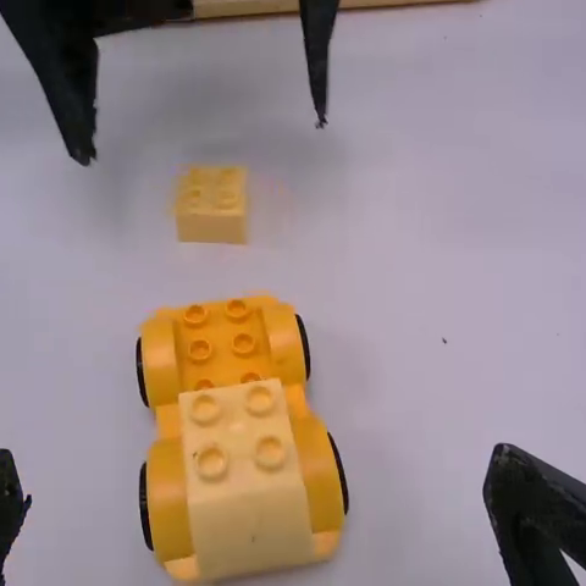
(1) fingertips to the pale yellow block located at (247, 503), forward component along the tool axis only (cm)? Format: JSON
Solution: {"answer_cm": 2.0}
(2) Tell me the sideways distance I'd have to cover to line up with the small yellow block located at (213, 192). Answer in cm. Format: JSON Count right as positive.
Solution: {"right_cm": -1.9}
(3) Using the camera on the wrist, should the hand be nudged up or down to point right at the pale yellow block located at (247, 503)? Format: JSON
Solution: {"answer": "down"}
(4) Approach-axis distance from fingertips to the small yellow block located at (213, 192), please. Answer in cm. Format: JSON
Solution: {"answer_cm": 15.9}
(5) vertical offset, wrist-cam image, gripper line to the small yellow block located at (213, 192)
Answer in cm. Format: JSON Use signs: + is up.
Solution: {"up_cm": 1.8}
